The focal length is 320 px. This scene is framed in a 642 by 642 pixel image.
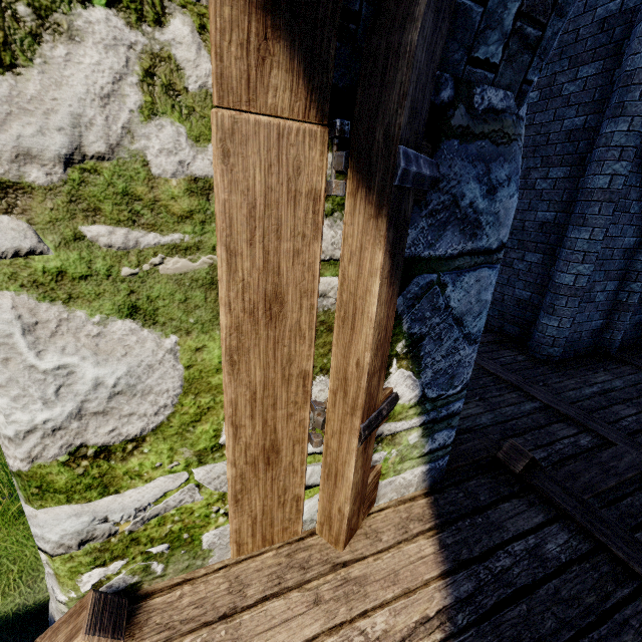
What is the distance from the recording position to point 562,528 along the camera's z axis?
6.88 ft

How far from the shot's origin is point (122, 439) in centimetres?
131

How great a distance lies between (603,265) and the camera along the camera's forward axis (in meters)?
5.38

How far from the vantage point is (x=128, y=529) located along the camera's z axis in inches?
57.7

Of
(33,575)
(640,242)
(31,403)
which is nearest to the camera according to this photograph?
(31,403)

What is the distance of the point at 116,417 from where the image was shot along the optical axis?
126cm

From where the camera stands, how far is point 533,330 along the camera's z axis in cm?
632

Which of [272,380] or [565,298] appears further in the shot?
[565,298]

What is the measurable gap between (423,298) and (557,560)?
69.9 inches

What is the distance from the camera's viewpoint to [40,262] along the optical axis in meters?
1.00

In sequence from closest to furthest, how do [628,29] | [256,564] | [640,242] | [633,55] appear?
[256,564], [633,55], [628,29], [640,242]

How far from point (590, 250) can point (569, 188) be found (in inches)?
48.8

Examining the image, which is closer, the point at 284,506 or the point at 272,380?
the point at 272,380

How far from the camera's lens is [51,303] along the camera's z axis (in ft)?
3.44

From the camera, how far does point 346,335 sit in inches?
56.3

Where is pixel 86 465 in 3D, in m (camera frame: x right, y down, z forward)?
(-0.94, 0.58, 1.29)

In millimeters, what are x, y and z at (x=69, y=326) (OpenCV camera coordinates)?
(-854, 19, 1091)

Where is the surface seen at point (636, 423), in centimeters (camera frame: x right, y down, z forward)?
(411, 134, 418)

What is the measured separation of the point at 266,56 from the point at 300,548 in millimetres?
2317

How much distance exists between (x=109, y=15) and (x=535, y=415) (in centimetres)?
513

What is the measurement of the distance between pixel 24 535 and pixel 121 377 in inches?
116

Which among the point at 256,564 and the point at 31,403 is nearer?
the point at 31,403

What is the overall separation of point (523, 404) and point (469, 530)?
117 inches
